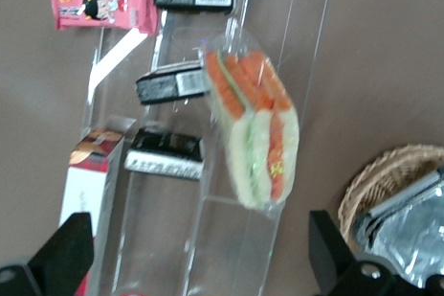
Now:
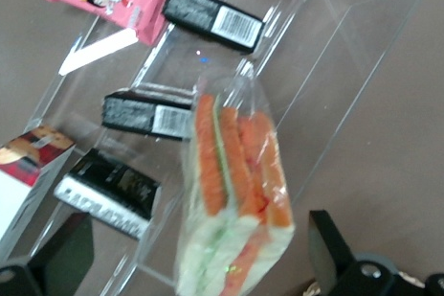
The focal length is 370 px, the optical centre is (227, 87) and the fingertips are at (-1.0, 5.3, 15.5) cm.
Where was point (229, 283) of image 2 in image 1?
[273, 179]
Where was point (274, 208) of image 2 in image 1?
[278, 102]
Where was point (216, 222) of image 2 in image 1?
[242, 123]
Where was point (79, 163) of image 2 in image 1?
[135, 140]
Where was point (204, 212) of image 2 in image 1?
[232, 120]
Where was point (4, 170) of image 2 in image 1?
[81, 167]
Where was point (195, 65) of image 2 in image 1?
[193, 36]
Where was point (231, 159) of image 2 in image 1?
[241, 85]
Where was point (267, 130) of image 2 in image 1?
[261, 60]
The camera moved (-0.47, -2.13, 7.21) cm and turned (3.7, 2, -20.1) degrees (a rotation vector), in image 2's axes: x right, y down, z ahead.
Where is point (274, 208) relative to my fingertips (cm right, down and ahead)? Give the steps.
In image 1: (278, 102)
Lens distortion: small
With the camera's turn undone = (278, 102) rotated by (-3.7, -2, 20.1) degrees = (253, 140)
Parallax in y = 140 - 208 = -68 px
Pixels from centre = 140 - 87 = 53 px
Depth = (focal length * move down - pixels from centre * move ahead) / parallax = (370 * (-2.13) - 53 * 7.21) / (-68) = (-788.1 - 382.13) / (-68) = -1170.23 / (-68) = 17.2 cm
Right of the camera = (x - centre x) * depth / focal length = (274 - 227) * 17.2 / 370 = 2.2 cm
Down from the camera = (y - centre y) * depth / focal length = (208 - 87) * 17.2 / 370 = 5.6 cm
From the fingertips = (right, down, depth) - fingertips = (2.2, 5.6, 17.2) - (-1.0, 5.3, 15.5) = (3.2, 0.3, 1.7) cm
Between the fingers? no
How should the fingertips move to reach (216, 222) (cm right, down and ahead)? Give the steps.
In image 1: (242, 123)
Lens distortion: small
With the camera's turn undone = (242, 123) rotated by (-3.7, -2, 20.1) degrees = (212, 148)
Parallax in y = 148 - 222 = -74 px
Pixels from centre = 148 - 87 = 61 px
Depth = (focal length * move down - pixels from centre * move ahead) / parallax = (370 * (-2.13) - 61 * 7.21) / (-74) = (-788.1 - 439.81) / (-74) = -1227.91 / (-74) = 16.6 cm
Right of the camera = (x - centre x) * depth / focal length = (216 - 227) * 16.6 / 370 = -0.5 cm
Down from the camera = (y - centre y) * depth / focal length = (222 - 87) * 16.6 / 370 = 6.1 cm
From the fingertips = (right, down, depth) - fingertips = (-0.5, 6.1, 16.6) - (-1.0, 5.3, 15.5) = (0.5, 0.8, 1.1) cm
Between the fingers? maybe
